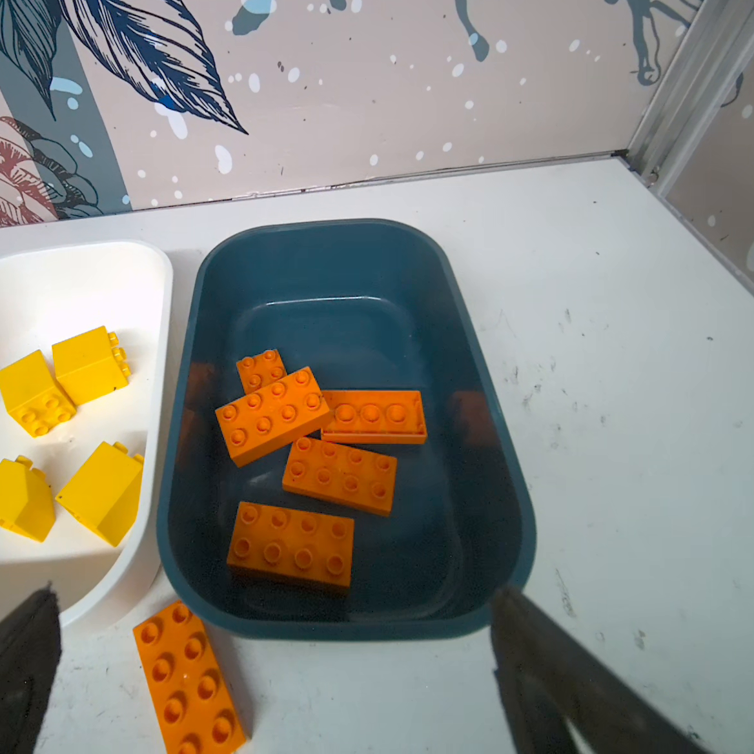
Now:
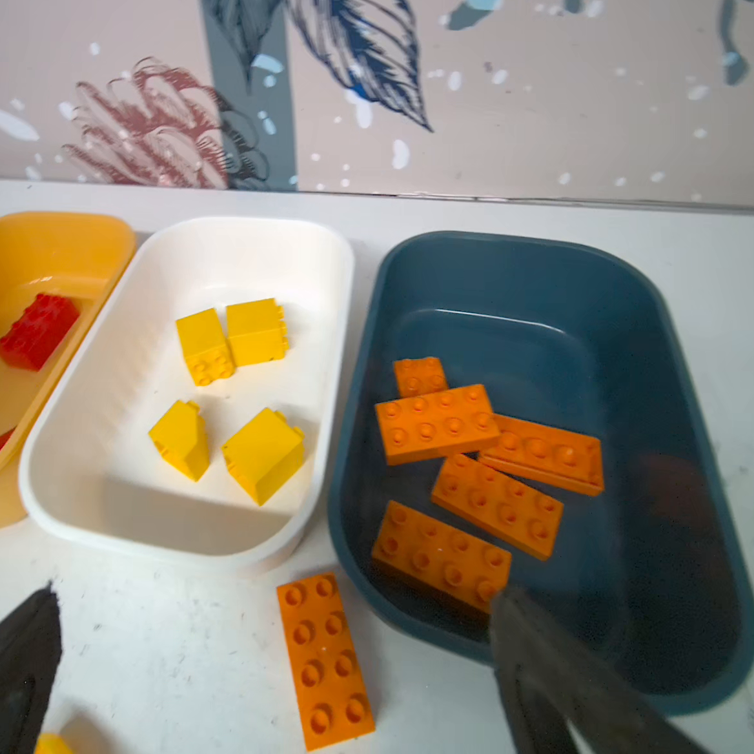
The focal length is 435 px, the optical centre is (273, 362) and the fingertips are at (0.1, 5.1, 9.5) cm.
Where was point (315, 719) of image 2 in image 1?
[183, 752]
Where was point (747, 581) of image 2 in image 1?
[523, 481]
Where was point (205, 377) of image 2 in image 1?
[41, 426]
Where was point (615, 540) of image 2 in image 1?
[443, 478]
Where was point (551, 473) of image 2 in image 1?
[384, 433]
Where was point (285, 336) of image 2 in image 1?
[124, 362]
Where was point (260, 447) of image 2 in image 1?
[99, 485]
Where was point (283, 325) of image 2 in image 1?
[118, 352]
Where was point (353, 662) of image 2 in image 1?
[216, 679]
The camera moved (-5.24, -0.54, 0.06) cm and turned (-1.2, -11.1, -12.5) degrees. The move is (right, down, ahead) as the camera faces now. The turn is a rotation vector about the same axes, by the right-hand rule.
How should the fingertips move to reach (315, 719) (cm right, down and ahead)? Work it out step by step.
Same point in image 1: (183, 752)
Lens distortion: small
Without the rotation = (183, 752) rotated by (1.2, 11.1, 12.5) degrees = (192, 704)
Parallax in x = 192 - 315 = -123 px
Pixels from centre = 192 - 273 = -81 px
Depth = (focal length * move right - pixels from centre * move ahead) / parallax = (435 * (-5.24) - (-81) * 0.06) / (-123) = (-2279.4 - (-4.86)) / (-123) = -2274.54 / (-123) = 18.5 cm
Right of the camera ≈ 1.8 cm
Down from the camera ≈ 14.2 cm
From the fingertips = (right, down, depth) - fingertips = (1.8, 14.2, 18.5) - (0.1, 5.1, 9.5) = (1.7, 9.1, 9.0) cm
Is that point where the fingertips would close? no
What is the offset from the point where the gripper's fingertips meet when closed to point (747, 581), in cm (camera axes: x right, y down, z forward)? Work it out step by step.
Same point in image 1: (523, 481)
Lens distortion: small
Without the rotation = (523, 481) rotated by (1.2, 11.1, 12.5) degrees = (610, 555)
Parallax in x = 610 - 747 = -137 px
Pixels from centre = 610 - 273 = 337 px
Depth = (focal length * move right - pixels from centre * move ahead) / parallax = (435 * (-5.24) - 337 * 0.06) / (-137) = (-2279.4 - 20.22) / (-137) = -2299.62 / (-137) = 16.8 cm
Right of the camera ≈ 18.4 cm
Down from the camera ≈ 7.9 cm
From the fingertips = (right, down, depth) - fingertips = (18.4, 7.9, 16.8) - (0.1, 5.1, 9.5) = (18.3, 2.8, 7.3) cm
Is that point where the fingertips would close? no
